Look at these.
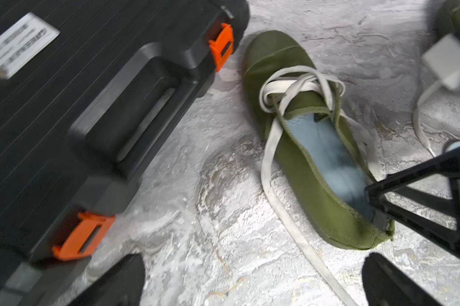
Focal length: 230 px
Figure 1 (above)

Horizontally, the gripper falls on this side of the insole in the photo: left
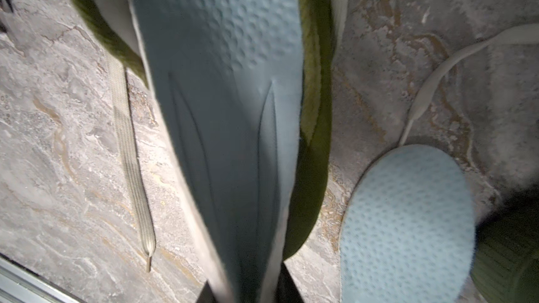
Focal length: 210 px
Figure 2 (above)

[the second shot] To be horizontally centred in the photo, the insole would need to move left.
